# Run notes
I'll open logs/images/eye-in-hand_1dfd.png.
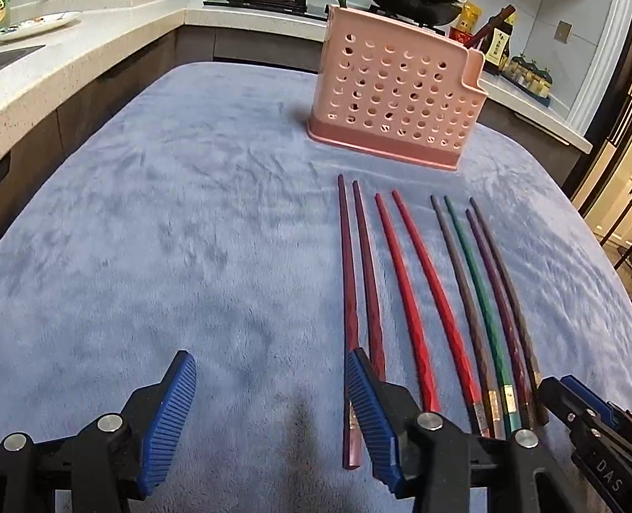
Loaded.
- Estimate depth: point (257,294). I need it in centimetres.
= 19.5
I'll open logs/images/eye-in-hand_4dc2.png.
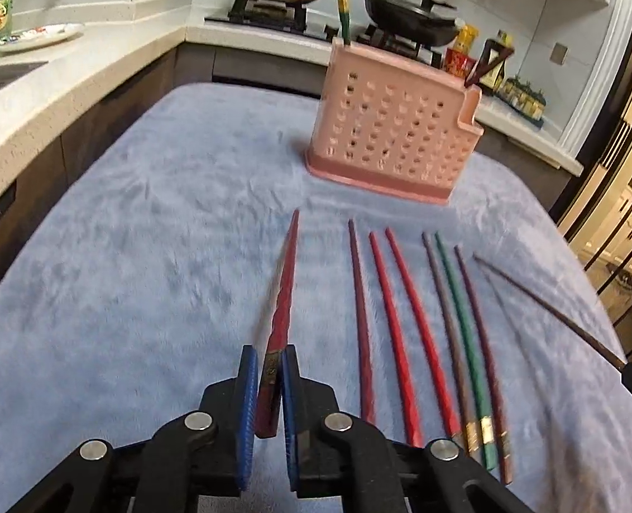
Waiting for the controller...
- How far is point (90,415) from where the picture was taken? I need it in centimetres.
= 13.8
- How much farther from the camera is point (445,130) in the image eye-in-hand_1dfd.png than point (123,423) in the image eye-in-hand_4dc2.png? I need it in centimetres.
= 19.7
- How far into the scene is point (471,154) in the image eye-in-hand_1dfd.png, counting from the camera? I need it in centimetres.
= 43.8
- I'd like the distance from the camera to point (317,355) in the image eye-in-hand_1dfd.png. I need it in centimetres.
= 17.7
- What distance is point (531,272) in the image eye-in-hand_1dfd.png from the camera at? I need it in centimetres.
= 27.9
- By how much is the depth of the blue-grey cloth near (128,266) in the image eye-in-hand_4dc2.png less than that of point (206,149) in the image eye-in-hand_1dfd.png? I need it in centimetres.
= 7.6
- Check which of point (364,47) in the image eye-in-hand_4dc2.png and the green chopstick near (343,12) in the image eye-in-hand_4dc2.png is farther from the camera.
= point (364,47) in the image eye-in-hand_4dc2.png
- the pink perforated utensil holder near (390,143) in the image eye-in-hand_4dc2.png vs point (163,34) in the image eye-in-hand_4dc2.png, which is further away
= point (163,34) in the image eye-in-hand_4dc2.png
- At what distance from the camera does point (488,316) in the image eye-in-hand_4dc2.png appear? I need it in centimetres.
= 28.2
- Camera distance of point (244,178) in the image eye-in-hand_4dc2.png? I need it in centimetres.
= 32.5
